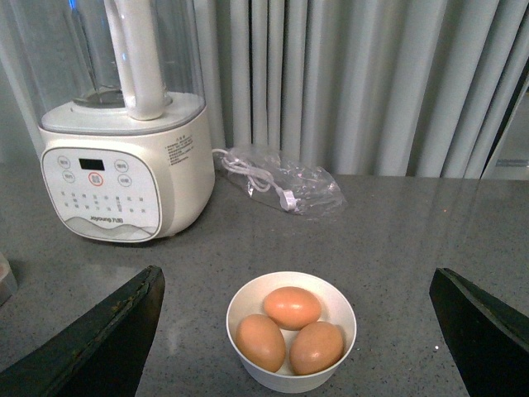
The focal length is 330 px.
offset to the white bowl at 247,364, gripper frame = Left by 2 cm, down by 18 cm, forward by 9 cm
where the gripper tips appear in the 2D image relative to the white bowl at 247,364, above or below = Above
